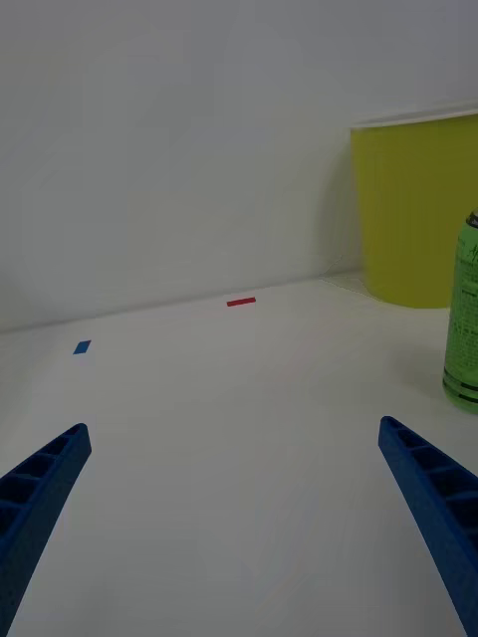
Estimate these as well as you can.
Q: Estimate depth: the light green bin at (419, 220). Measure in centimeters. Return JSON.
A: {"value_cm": 45.4}
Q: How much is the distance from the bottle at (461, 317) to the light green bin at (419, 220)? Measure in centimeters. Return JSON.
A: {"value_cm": 18.5}
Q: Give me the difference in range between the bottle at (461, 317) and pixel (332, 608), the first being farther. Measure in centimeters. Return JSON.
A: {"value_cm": 9.6}
